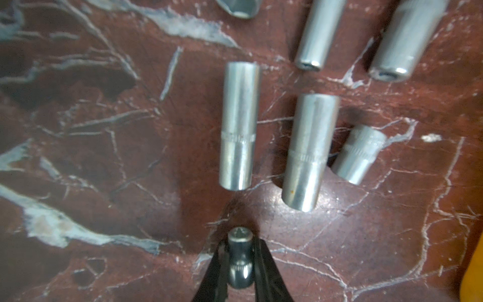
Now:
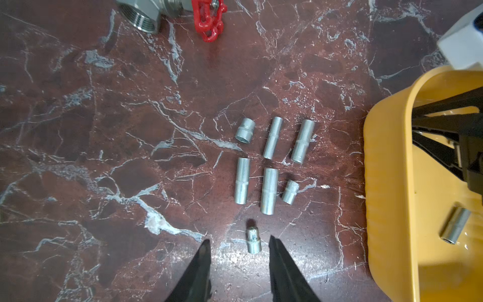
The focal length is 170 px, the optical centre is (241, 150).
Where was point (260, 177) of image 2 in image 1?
[285, 121]
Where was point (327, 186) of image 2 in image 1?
[437, 138]
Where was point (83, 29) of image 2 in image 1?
out of view
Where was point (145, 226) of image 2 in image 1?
[29, 234]
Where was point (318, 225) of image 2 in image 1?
[394, 214]
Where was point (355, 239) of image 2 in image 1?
[456, 233]
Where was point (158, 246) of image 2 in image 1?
[73, 265]
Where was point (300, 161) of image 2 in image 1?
[406, 70]
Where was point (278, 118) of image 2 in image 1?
out of view
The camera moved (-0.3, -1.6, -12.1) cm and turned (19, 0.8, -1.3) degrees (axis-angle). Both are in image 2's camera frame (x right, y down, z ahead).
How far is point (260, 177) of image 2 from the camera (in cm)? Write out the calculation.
Same point in image 1: (285, 121)
Lens distortion: small
With the camera's turn undone = (285, 121) rotated by (-19, -0.8, 1.3) degrees = (282, 179)
Shift in x = 282 - 260 = 22 px
Pixels from centre = 282 - 241 = 41 px
Depth = (focal length × move right - pixels from centre × move ahead) / shift = (170 × (-0.3) - 41 × (-12.1)) / 22 = (-51 - (-496.1)) / 22 = 445.1 / 22 = 20.2 cm
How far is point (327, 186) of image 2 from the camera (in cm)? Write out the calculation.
Same point in image 1: (437, 138)
Lens distortion: small
With the camera's turn undone = (437, 138) rotated by (-19, -0.8, 1.3) degrees = (438, 200)
Shift in x = 438 - 327 = 111 px
Pixels from centre = 438 - 241 = 197 px
Depth = (focal length × move right - pixels from centre × move ahead) / shift = (170 × (-0.3) - 197 × (-12.1)) / 111 = (-51 - (-2383.7)) / 111 = 2332.7 / 111 = 21.0 cm
